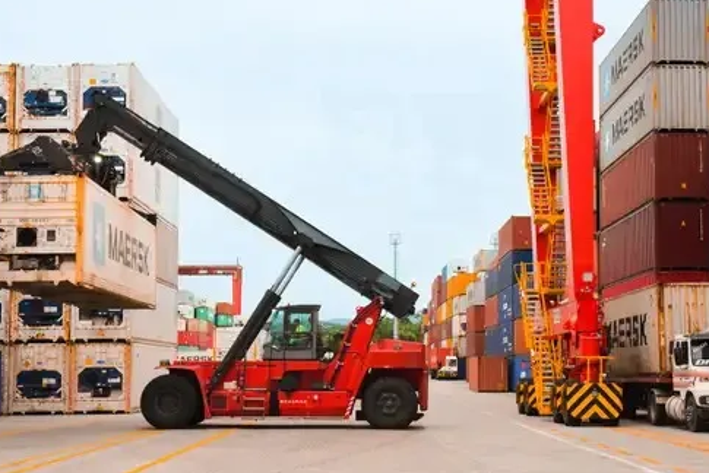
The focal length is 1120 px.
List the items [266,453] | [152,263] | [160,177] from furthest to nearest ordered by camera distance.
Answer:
[160,177], [152,263], [266,453]

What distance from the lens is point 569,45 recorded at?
28.1 metres

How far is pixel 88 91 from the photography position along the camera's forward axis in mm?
34379

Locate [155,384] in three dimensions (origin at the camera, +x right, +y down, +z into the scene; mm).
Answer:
(-4620, 3452, 26253)

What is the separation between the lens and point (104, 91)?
34.3 meters

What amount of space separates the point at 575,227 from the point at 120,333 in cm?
1452

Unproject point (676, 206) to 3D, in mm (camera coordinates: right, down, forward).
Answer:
(8671, -807, 29785)

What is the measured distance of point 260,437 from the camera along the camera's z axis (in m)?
23.6

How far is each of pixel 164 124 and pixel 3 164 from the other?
52.5 feet

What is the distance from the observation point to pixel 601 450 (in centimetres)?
1989

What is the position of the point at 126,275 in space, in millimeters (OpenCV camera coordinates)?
(-5457, 926, 27026)

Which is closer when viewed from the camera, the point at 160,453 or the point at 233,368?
the point at 160,453

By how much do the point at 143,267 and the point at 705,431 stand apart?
14580 millimetres

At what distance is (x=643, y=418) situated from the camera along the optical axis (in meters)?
33.3

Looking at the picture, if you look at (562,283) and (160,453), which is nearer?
(160,453)

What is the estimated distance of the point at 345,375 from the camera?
25943mm

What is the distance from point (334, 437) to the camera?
23430 mm

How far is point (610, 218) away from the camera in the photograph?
35.1 metres

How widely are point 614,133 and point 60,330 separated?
18142 millimetres

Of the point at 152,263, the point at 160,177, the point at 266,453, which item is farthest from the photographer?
the point at 160,177

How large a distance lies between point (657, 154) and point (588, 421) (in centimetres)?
767

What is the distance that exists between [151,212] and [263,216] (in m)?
10.4

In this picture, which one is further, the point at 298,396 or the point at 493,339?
the point at 493,339
